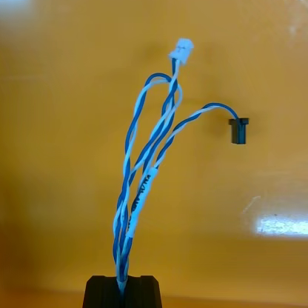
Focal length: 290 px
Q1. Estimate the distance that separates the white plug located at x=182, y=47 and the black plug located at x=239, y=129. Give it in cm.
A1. 4.2 centimetres

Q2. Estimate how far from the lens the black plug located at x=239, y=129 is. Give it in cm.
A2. 12.3 centimetres

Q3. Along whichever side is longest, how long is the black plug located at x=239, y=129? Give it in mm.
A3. 11 millimetres

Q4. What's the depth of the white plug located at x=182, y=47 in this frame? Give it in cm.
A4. 11.7 centimetres

